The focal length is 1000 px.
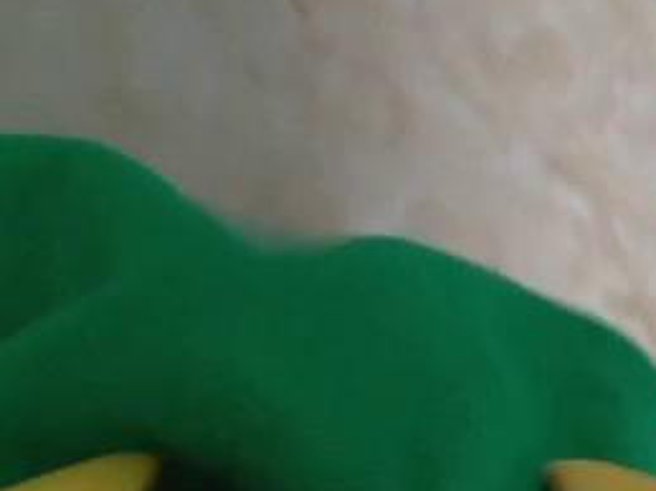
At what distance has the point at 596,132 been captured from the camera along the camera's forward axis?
32.1 cm

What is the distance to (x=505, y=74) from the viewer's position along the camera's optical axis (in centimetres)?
30.8

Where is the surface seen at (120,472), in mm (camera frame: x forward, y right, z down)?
(89, -18, 19)

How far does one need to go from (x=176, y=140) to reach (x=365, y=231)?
0.059 m

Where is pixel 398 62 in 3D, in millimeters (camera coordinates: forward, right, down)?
(291, 21, -54)

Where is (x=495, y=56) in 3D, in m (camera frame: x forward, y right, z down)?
(0.307, 0.052, -0.059)

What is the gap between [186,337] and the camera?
101 millimetres

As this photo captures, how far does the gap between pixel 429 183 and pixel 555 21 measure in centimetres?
7.7

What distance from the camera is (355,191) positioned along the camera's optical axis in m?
0.278

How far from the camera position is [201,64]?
0.862 ft

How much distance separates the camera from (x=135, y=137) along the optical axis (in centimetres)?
25.2

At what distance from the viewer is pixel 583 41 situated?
1.063 ft

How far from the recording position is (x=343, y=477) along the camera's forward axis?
94mm

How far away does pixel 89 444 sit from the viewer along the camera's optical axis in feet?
0.324
